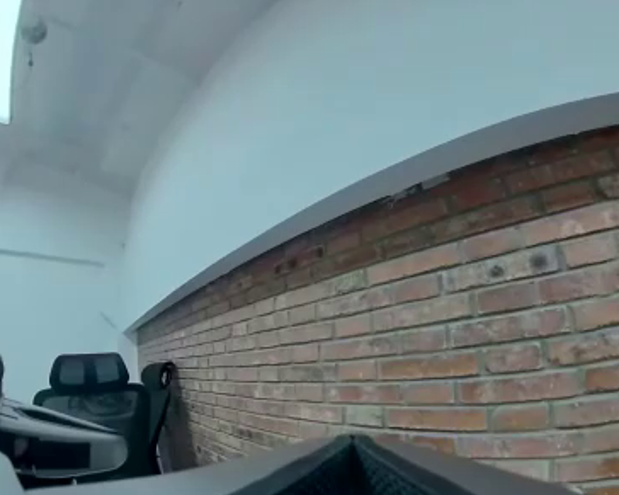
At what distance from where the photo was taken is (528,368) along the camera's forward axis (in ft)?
1.091

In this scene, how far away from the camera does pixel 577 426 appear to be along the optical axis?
230 mm

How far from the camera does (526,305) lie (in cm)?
37.1

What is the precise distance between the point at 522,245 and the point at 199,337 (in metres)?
1.378

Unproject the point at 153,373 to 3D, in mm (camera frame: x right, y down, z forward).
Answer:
(-986, 712, 1370)

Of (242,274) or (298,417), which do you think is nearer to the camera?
(298,417)

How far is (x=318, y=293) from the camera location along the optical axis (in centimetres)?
73.7

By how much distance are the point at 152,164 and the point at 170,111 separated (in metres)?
0.560

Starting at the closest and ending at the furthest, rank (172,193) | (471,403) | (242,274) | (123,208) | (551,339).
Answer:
(551,339) → (471,403) → (242,274) → (172,193) → (123,208)

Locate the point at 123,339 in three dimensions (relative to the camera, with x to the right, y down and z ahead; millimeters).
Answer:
(-1977, 840, 2341)

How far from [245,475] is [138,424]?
1347 millimetres

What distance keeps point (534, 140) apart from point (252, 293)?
95.4 centimetres

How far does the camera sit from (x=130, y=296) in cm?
209.7

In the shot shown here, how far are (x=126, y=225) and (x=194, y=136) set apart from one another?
6.408 ft

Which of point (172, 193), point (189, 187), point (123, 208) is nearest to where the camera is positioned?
point (189, 187)

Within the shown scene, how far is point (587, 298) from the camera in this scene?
29.5 centimetres

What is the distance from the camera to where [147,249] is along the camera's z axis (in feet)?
5.966

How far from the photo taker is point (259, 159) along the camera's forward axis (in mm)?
872

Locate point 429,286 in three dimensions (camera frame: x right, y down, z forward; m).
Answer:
(0.260, 0.078, 0.518)

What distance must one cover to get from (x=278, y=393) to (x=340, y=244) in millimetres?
526

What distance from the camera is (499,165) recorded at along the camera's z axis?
1.564ft

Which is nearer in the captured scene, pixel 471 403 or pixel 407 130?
pixel 471 403
